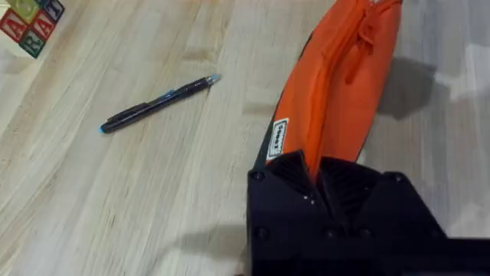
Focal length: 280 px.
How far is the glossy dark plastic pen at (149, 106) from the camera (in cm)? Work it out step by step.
Actual size ≈ 14.6 cm
Endpoints: (99, 130), (219, 74)
Size in pixels = sqrt((219 - 99)^2 + (130 - 74)^2) = 132 px
Distance from the camera = focal length * actual size / size in pixels = 280 * 14.6 / 132 = 31.0 cm
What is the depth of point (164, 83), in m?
0.332
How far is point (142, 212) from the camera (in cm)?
27.2
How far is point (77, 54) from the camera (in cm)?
36.4
